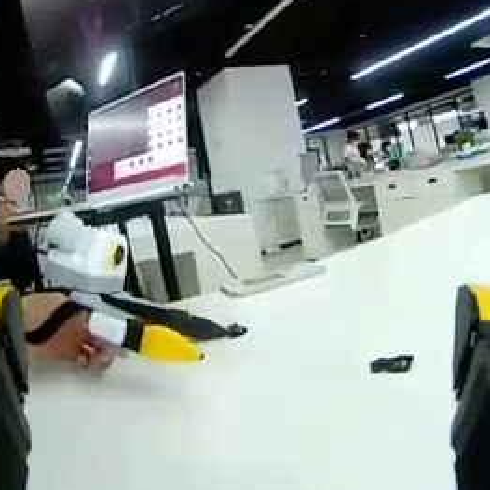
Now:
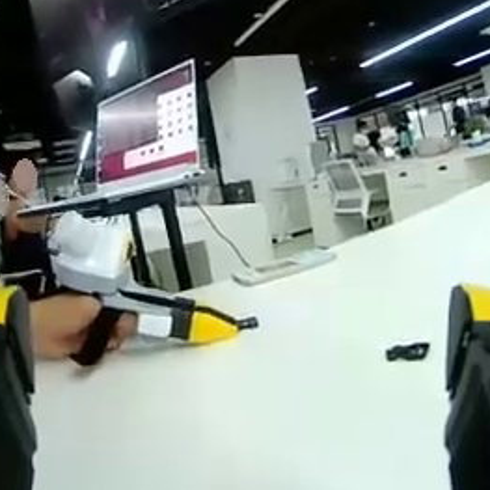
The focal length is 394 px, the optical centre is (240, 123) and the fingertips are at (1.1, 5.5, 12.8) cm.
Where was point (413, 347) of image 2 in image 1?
[397, 360]
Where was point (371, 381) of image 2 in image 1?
[359, 392]
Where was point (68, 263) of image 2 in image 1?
[55, 259]
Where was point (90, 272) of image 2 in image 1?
[77, 269]
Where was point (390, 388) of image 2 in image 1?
[377, 399]
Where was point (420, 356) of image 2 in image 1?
[403, 368]
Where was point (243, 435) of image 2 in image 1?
[234, 444]
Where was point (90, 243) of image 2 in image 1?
[77, 237]
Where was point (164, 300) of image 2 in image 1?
[155, 310]
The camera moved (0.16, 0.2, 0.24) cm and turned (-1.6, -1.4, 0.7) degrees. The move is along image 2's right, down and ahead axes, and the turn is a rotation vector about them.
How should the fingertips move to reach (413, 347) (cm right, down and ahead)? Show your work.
Match in image 1: (397, 360)
Lens distortion: too large to triangulate
Estimated depth ≈ 23.0 cm
Right of the camera ≈ 12.5 cm
Down from the camera ≈ 16.2 cm
From the fingertips = (right, down, depth) - fingertips = (12.5, 16.2, 23.0) - (1.1, 5.5, 12.8) = (11.4, 10.7, 10.2) cm
Between the fingers? no
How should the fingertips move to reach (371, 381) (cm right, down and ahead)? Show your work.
Match in image 1: (359, 392)
Lens distortion: too large to triangulate
Estimated depth ≈ 21.2 cm
Right of the camera ≈ 8.8 cm
Down from the camera ≈ 17.3 cm
From the fingertips = (right, down, depth) - fingertips = (8.8, 17.3, 21.2) - (1.1, 5.5, 12.8) = (7.7, 11.8, 8.4) cm
Between the fingers? no
